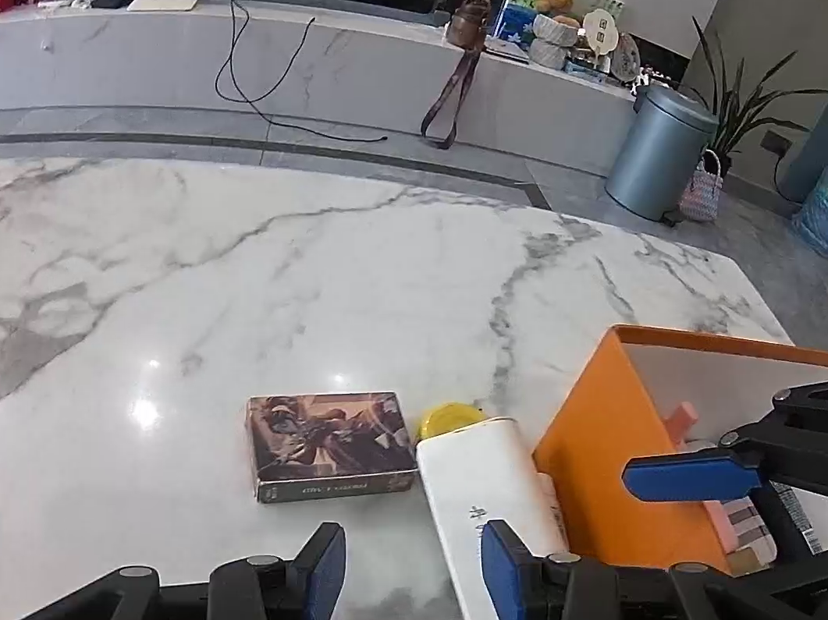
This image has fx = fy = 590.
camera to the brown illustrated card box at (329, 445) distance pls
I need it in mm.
It's roughly 312 mm from the lens.
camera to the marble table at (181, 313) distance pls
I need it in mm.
It's roughly 383 mm from the lens.
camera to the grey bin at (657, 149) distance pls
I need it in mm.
It's roughly 1564 mm from the lens.
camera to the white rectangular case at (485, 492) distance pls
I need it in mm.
It's roughly 283 mm from the lens.
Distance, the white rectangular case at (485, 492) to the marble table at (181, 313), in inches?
Estimated: 9.7 in.
